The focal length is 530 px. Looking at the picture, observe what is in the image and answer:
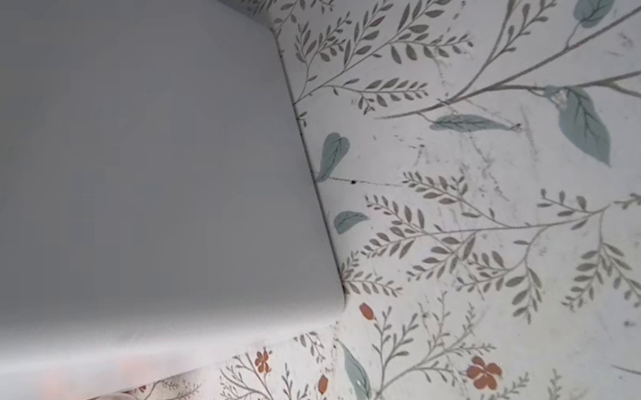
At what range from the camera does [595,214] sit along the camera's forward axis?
247 millimetres

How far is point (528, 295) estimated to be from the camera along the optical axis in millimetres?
260

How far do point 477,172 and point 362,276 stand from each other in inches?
3.21

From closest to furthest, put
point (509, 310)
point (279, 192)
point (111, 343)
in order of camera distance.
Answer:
point (111, 343), point (509, 310), point (279, 192)

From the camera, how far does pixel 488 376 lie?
26.8 cm

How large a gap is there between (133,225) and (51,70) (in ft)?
0.222

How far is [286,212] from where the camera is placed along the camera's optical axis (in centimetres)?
29.6

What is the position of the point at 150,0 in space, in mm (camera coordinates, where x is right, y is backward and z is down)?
(-91, -264, -100)

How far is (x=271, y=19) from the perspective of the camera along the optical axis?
0.367m

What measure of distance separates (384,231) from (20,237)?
193mm

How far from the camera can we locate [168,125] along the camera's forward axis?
241 mm

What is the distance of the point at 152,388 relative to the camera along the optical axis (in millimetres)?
413

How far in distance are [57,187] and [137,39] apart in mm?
95

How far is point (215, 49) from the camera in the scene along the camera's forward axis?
29.5 cm

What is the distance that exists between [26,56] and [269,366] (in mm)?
232

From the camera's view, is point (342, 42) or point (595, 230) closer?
point (595, 230)

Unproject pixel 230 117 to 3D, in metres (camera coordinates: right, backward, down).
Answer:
(-0.051, -0.284, -0.043)

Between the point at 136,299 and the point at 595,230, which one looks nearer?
the point at 136,299

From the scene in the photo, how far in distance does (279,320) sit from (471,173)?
11.6 cm

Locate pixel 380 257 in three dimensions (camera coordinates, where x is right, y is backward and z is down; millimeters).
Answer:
(29, -304, 28)

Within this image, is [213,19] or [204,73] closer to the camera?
[204,73]

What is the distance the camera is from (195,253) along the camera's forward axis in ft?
0.750

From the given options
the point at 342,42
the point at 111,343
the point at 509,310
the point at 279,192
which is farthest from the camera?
the point at 342,42
